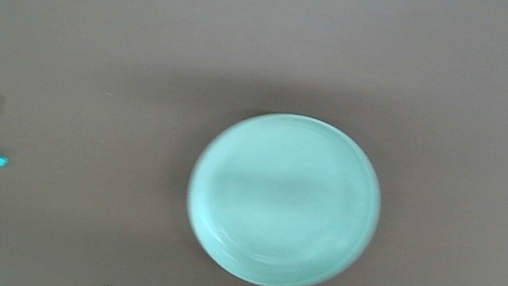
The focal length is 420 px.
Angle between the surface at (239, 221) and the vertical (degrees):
86°
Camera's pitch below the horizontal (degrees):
74°
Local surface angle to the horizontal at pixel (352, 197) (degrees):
20°
